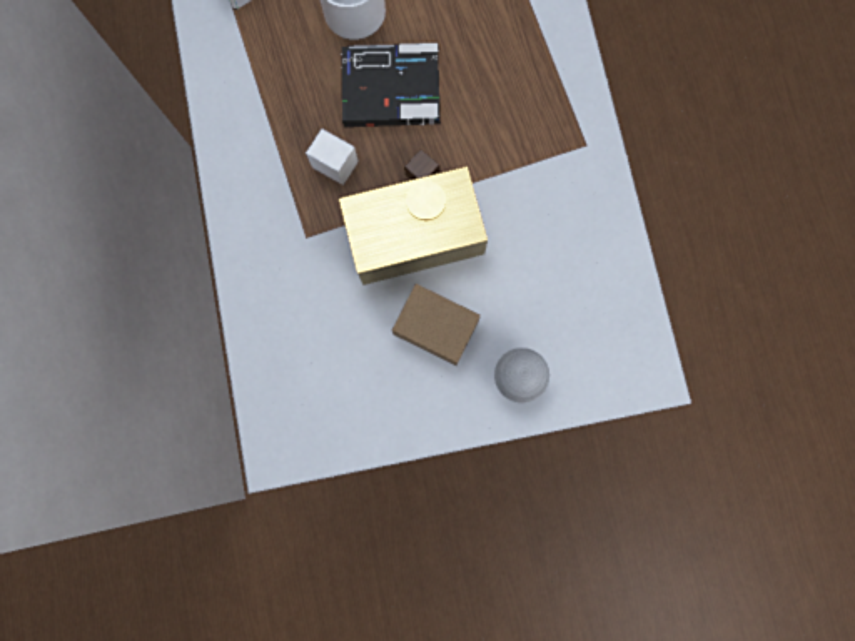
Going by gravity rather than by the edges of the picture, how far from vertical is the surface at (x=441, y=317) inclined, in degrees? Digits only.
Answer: 90
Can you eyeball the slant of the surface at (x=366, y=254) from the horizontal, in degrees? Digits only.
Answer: 0
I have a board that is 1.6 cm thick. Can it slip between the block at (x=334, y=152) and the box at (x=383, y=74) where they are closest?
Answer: Yes
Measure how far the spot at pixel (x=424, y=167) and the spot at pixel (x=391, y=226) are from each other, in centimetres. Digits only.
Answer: 10.2
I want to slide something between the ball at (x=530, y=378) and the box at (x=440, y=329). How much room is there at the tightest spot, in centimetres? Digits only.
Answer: 4.3
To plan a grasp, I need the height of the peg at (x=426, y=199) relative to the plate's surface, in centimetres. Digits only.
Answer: 0.7
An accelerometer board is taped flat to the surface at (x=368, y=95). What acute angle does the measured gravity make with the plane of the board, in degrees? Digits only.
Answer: 90
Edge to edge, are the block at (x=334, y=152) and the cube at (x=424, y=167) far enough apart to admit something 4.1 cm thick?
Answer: Yes
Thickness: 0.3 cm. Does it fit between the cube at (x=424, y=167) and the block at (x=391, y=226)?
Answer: Yes
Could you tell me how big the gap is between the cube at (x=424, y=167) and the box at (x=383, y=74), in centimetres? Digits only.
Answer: 4.6
